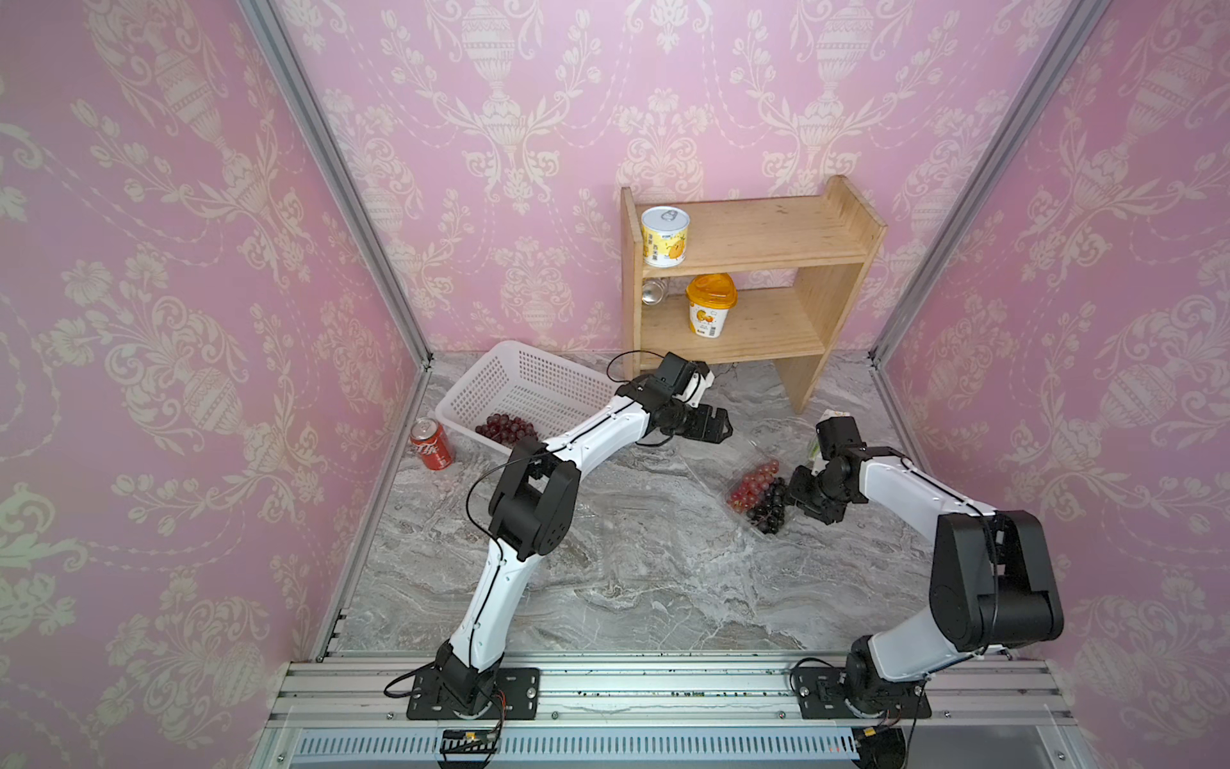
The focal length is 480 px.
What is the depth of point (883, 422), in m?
1.106
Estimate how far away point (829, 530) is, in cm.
93.1
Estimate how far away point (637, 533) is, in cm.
93.0
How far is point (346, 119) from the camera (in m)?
0.833
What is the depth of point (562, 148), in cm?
87.3
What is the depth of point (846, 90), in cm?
79.6
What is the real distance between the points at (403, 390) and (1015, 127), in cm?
134.6
